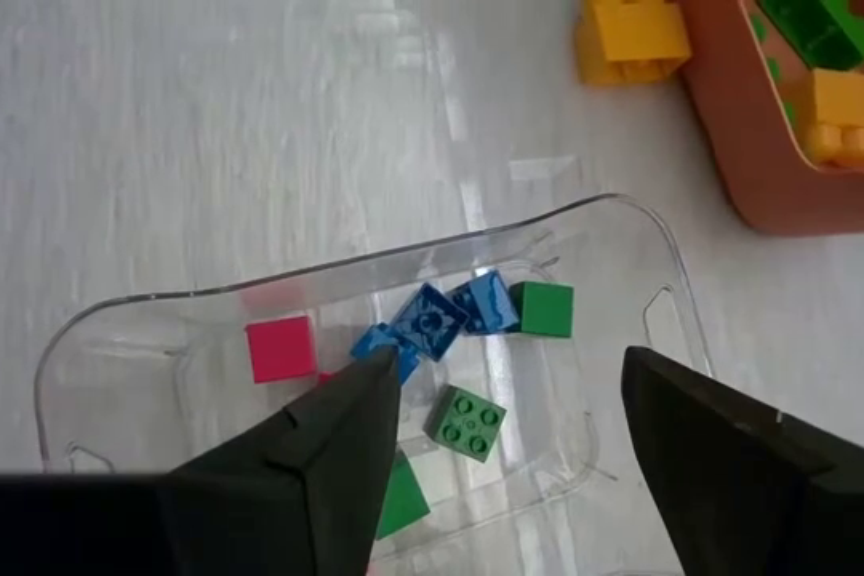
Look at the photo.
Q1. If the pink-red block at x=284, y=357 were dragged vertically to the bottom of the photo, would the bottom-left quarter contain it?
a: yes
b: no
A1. a

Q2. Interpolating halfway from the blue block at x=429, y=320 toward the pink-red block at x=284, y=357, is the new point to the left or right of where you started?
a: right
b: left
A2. b

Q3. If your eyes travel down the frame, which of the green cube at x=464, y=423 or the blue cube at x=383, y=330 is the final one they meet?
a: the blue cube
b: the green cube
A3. b

